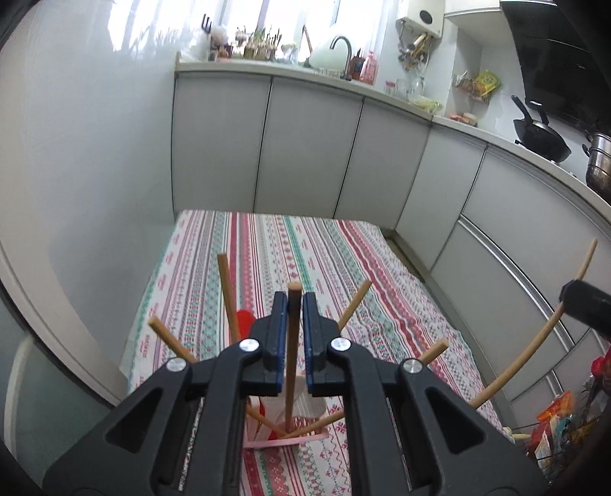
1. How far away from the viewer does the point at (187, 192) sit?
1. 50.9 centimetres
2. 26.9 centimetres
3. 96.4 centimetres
3. 96.4 centimetres
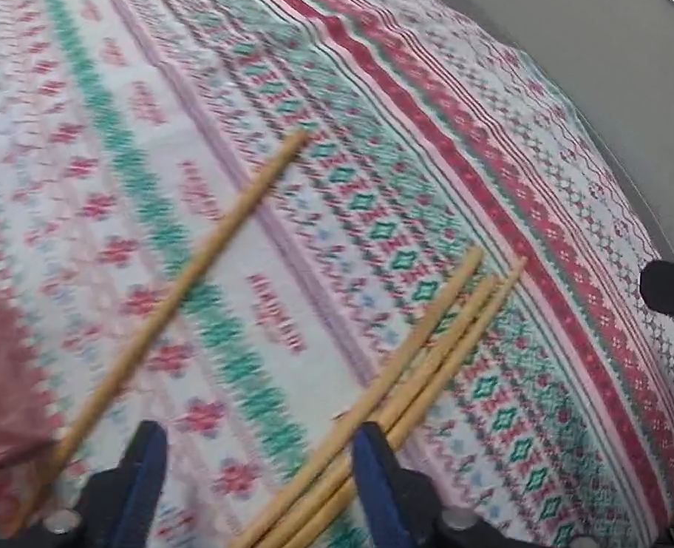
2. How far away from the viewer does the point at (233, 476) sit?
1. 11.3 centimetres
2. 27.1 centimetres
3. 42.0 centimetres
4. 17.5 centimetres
4. 17.5 centimetres
